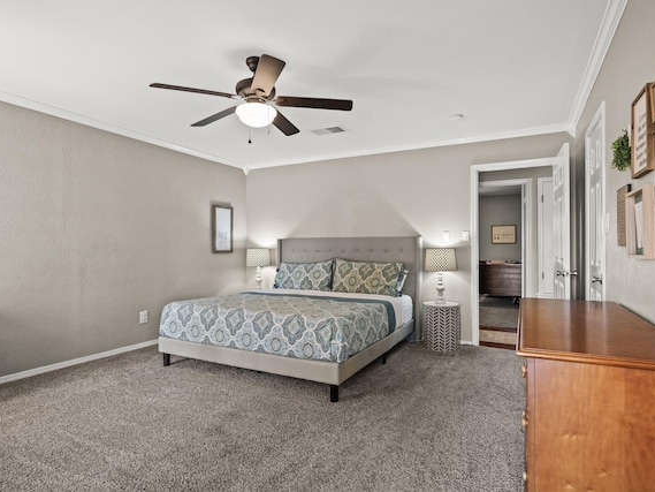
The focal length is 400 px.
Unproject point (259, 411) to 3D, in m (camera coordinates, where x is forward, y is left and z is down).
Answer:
(2.78, 0.47, 1.16)

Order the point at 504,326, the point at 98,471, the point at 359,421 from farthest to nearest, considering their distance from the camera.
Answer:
1. the point at 504,326
2. the point at 359,421
3. the point at 98,471

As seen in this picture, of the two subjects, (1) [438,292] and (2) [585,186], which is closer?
(2) [585,186]

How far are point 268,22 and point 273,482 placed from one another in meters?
2.50

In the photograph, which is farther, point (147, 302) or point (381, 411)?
point (147, 302)

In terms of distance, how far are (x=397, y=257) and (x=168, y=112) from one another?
9.80ft

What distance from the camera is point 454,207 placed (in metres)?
4.66

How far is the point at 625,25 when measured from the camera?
2.01 m

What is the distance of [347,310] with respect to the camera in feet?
11.0

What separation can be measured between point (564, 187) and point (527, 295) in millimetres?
3146

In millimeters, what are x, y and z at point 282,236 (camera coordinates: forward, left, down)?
(5861, 660, -136)

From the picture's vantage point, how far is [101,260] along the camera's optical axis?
13.6 feet

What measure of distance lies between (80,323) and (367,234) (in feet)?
11.0

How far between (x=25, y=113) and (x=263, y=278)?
3.38 metres

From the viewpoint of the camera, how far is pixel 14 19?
2327mm

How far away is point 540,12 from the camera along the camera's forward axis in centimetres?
217

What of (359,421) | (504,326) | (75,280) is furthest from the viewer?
(504,326)

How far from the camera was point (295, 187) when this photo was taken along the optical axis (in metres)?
5.75

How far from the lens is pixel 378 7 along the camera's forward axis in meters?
2.16

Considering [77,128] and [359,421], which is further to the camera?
[77,128]

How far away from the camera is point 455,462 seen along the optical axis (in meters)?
2.08

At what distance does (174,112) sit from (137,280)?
1.92 metres

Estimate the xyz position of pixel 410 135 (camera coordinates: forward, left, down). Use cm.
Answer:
(450, -95, -127)
